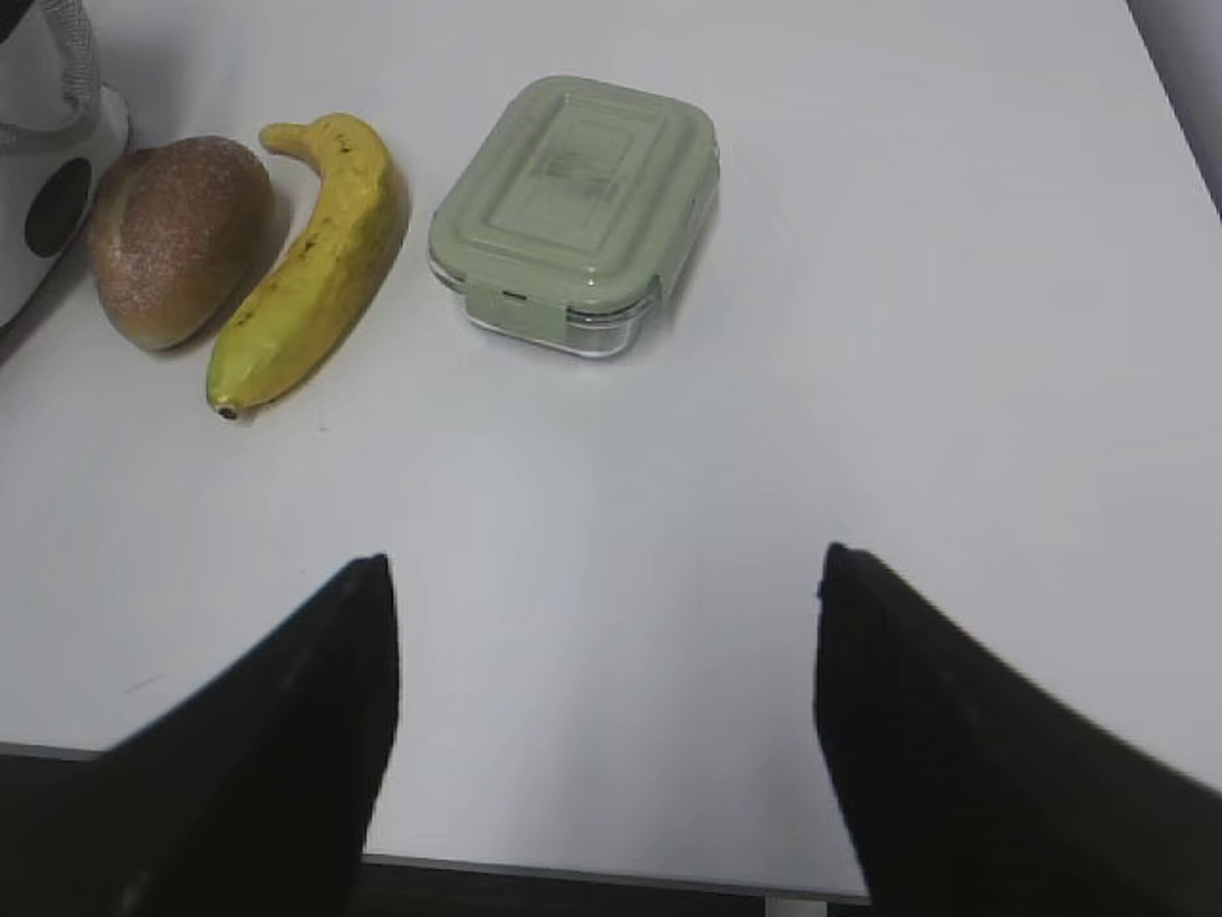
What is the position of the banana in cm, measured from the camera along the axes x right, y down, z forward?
[-13.7, -4.7, 40.6]
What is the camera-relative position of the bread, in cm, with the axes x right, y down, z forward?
[-18.5, -9.2, 40.6]
